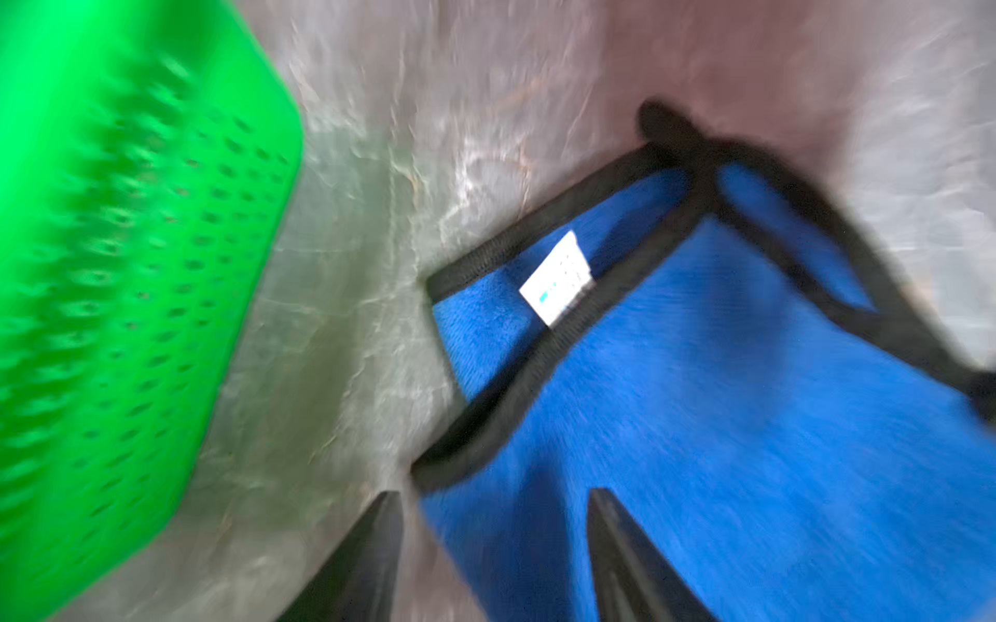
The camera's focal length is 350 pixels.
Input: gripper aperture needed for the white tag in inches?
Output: 0.6 inches
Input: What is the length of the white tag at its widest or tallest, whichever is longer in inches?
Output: 1.0 inches
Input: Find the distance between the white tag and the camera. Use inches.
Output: 4.8 inches
